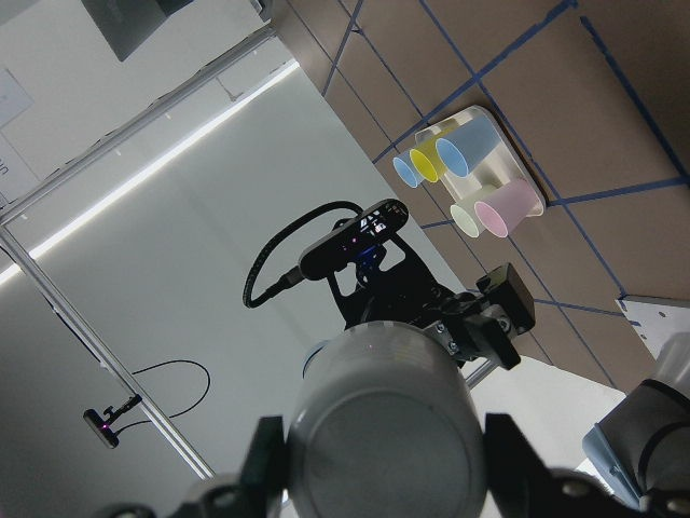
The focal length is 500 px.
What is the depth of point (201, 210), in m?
2.467
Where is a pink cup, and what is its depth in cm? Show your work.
Position in the image: (511, 202)
Edge pixels: (485, 226), (527, 183)
Size in the image = sqrt((527 - 485)**2 + (226 - 183)**2) = 60 px
True size ~ 10.2 cm
Distance = focal length * true size / size in the image = 500 * 10.2 / 60 = 85.0 cm
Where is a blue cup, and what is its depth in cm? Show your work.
Position in the image: (403, 164)
Edge pixels: (399, 155), (416, 187)
Size in the image = sqrt((416 - 399)**2 + (187 - 155)**2) = 36 px
True size ~ 7.7 cm
Distance = focal length * true size / size in the image = 500 * 7.7 / 36 = 106.9 cm
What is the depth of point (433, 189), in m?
1.216
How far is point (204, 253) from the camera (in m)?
2.475
